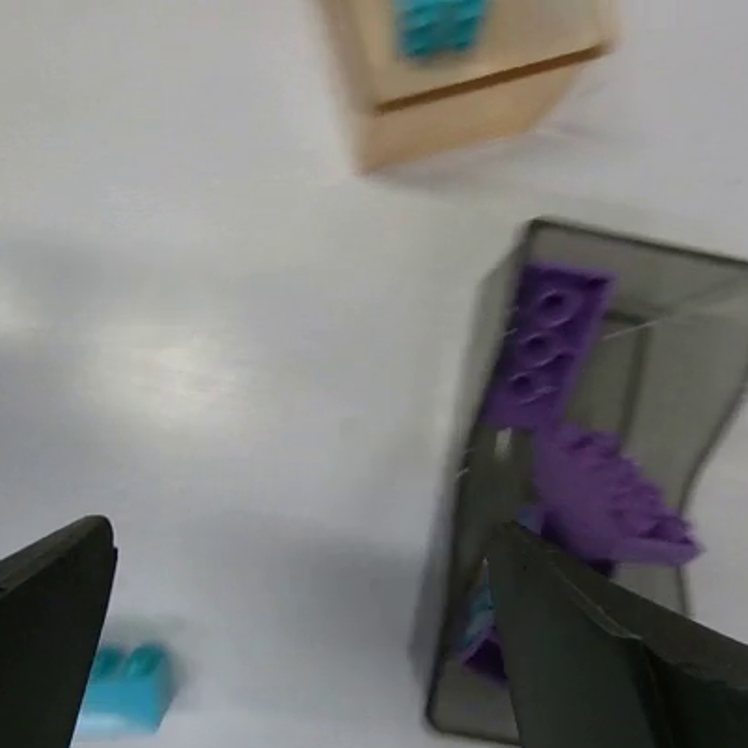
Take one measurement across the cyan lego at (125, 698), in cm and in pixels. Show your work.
Actual size ≈ 3.0 cm
Edges: (125, 651), (125, 734)
Apparent size = 734 − 651 = 83 px
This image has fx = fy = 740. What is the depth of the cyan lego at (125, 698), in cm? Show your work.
Depth = focal length × actual size / apparent size = 740 × 3.0 / 83 = 26.7 cm
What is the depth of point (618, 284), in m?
0.26
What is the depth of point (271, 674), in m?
0.28
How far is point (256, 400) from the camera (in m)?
0.28
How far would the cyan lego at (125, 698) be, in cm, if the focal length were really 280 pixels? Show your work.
Depth = focal length × actual size / apparent size = 280 × 3.0 / 83 = 10.1 cm
